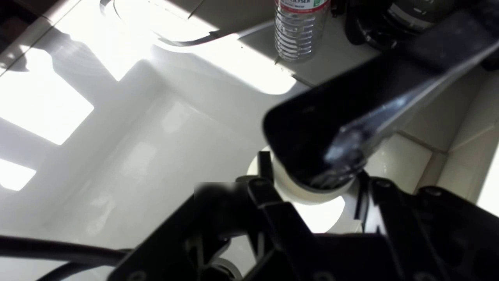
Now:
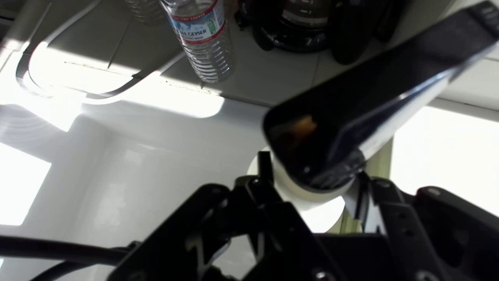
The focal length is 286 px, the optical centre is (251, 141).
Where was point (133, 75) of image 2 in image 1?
[210, 32]
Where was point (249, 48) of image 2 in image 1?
[336, 37]
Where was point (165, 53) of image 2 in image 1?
[248, 19]
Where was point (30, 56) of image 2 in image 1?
out of view
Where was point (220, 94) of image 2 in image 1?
[292, 75]
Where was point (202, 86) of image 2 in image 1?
[276, 62]
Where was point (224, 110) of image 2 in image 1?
[291, 92]
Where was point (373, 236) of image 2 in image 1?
on the gripper
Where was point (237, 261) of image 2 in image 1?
[247, 249]
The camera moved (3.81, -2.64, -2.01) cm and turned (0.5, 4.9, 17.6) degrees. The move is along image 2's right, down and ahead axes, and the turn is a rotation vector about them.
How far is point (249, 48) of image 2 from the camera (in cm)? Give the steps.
Match in image 1: (336, 37)
Lens distortion: small
With the camera's turn undone = (336, 37) rotated by (-0.5, -4.9, -17.6) degrees = (276, 25)
Parallax in x = 276 − 249 = 27 px
Pixels from centre = 276 − 251 = 25 px
Depth = (focal length × move right − pixels from centre × move ahead) ÷ parallax = (286 × 3.81 − 25 × (-2.01)) ÷ 27 = (1089.66 − (-50.25)) ÷ 27 = 1139.91 ÷ 27 = 42.2 cm
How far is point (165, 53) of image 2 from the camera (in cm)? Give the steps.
Match in image 1: (248, 19)
Lens distortion: small
With the camera's turn undone = (248, 19) rotated by (-0.5, -4.9, -17.6) degrees = (187, 31)
Parallax in x = 187 − 165 = 22 px
Pixels from centre = 187 − 251 = -64 px
Depth = (focal length × move right − pixels from centre × move ahead) ÷ parallax = (286 × 3.81 − (-64) × (-2.01)) ÷ 22 = (1089.66 − 128.64) ÷ 22 = 961.02 ÷ 22 = 43.7 cm
